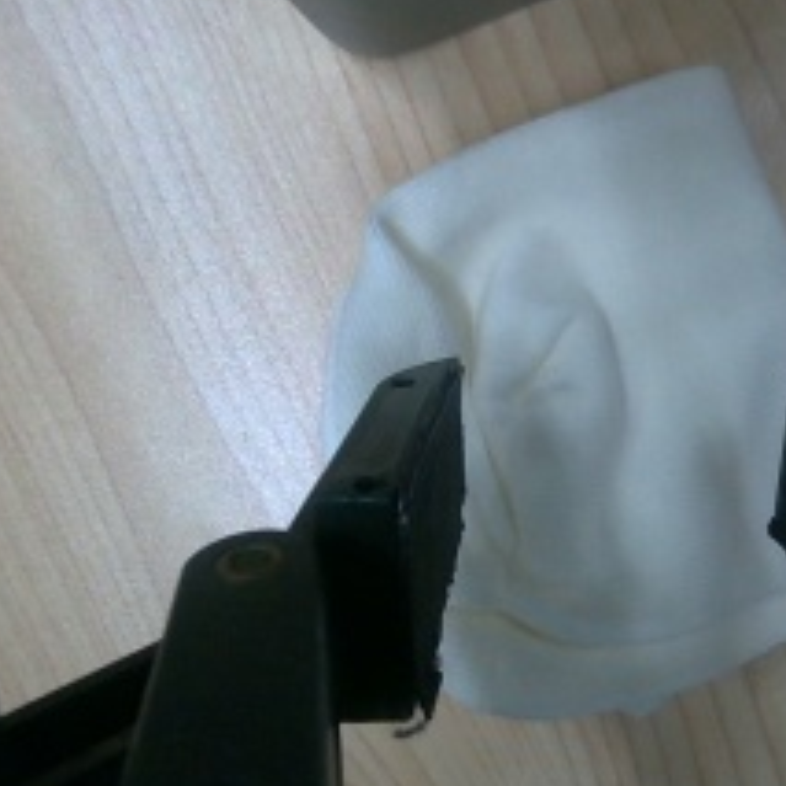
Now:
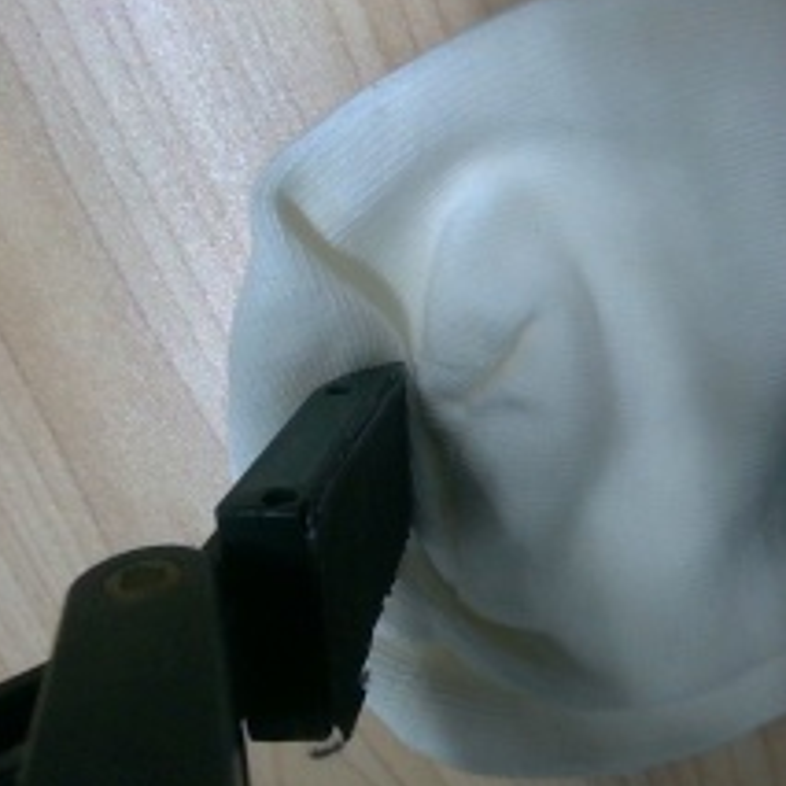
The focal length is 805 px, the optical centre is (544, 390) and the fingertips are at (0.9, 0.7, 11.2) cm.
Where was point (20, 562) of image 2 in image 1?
[68, 570]
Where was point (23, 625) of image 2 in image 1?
[67, 626]
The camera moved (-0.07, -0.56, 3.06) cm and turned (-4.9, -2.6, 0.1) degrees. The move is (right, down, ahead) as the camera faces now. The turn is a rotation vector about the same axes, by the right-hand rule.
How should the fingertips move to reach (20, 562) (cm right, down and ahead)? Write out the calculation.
In image 1: (68, 570)
Lens distortion: small
Without the rotation = (68, 570) rotated by (4.9, 2.6, -0.1) degrees = (123, 496)
Disparity in x = 123 − 20 = 103 px
Pixels from centre = 123 − 544 = -421 px
Depth = (focal length × move right − pixels from centre × move ahead) ÷ disparity = (805 × (-0.07) − (-421) × 3.06) ÷ 103 = (-56.35 − (-1288.26)) ÷ 103 = 1231.91 ÷ 103 = 12.0 cm
Right of the camera = (x − centre x) × depth ÷ focal length = (20 − 544) × 12.0 ÷ 805 = -7.8 cm
Down from the camera = (y − centre y) × depth ÷ focal length = (562 − 390) × 12.0 ÷ 805 = 2.6 cm
Offset = (right, down, depth) − fingertips = (-7.8, 2.6, 12.0) − (0.9, 0.7, 11.2) = (-8.7, 1.9, 0.8) cm
Would closing now pinch that exact spot? no
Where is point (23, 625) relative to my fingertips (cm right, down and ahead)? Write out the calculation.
In image 1: (67, 626)
Lens distortion: small
Without the rotation = (67, 626) rotated by (4.9, 2.6, -0.1) degrees = (125, 549)
Disparity in x = 125 − 23 = 102 px
Pixels from centre = 125 − 544 = -419 px
Depth = (focal length × move right − pixels from centre × move ahead) ÷ disparity = (805 × (-0.07) − (-419) × 3.06) ÷ 102 = (-56.35 − (-1282.14)) ÷ 102 = 1225.79 ÷ 102 = 12.0 cm
Right of the camera = (x − centre x) × depth ÷ focal length = (23 − 544) × 12.0 ÷ 805 = -7.8 cm
Down from the camera = (y − centre y) × depth ÷ focal length = (625 − 390) × 12.0 ÷ 805 = 3.5 cm
Offset = (right, down, depth) − fingertips = (-7.8, 3.5, 12.0) − (0.9, 0.7, 11.2) = (-8.7, 2.8, 0.8) cm
Would closing now pinch that exact spot? no
